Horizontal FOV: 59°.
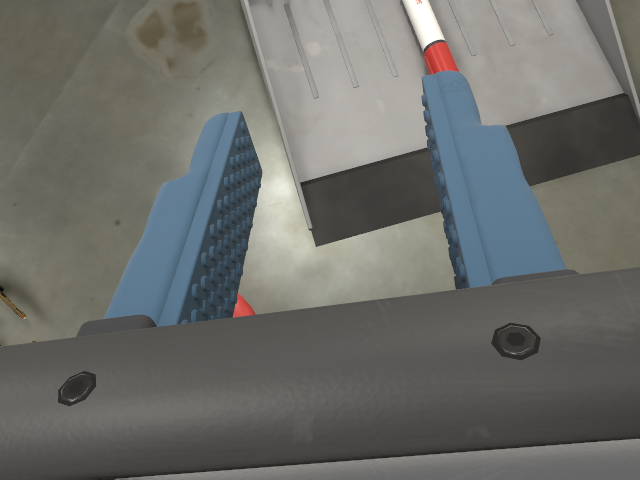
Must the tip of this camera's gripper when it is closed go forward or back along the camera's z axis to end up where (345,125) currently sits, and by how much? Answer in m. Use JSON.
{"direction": "forward", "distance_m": 0.252}

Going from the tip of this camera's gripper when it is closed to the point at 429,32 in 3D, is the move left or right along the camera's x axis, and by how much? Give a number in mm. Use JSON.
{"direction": "right", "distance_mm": 73}

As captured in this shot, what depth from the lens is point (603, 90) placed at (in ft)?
1.325

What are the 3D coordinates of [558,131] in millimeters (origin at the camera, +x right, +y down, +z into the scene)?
(165, -75, 394)

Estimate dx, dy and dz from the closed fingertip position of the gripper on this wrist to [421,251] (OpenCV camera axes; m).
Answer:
(0.063, 0.037, 0.228)

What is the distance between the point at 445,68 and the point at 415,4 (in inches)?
2.28

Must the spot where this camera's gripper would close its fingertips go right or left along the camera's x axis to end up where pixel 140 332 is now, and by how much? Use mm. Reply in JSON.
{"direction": "left", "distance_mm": 27}

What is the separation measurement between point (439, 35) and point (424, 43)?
0.45 inches

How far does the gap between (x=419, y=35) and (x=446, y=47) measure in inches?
0.91

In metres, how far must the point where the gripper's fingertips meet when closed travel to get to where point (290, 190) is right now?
0.244

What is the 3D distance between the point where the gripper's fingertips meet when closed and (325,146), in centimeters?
25.0

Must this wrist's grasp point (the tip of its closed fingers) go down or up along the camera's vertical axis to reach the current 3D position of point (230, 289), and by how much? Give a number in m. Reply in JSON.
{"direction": "down", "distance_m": 0.040}

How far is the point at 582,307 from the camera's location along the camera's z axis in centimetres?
6.0

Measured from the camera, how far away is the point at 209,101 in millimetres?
415

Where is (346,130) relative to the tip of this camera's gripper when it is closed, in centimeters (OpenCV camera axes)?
(1.4, -4.7, 25.1)

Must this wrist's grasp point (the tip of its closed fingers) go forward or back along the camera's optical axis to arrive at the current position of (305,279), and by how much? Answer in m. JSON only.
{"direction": "forward", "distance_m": 0.224}

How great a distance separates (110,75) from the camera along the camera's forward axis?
42.4 centimetres

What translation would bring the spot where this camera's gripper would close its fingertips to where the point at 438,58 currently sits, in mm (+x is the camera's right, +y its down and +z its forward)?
(78, -97, 246)

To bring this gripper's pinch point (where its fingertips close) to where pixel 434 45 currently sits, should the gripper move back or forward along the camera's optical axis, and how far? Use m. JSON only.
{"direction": "forward", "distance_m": 0.249}

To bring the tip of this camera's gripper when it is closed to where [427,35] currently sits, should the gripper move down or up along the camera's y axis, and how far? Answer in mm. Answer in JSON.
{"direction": "up", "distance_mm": 115}
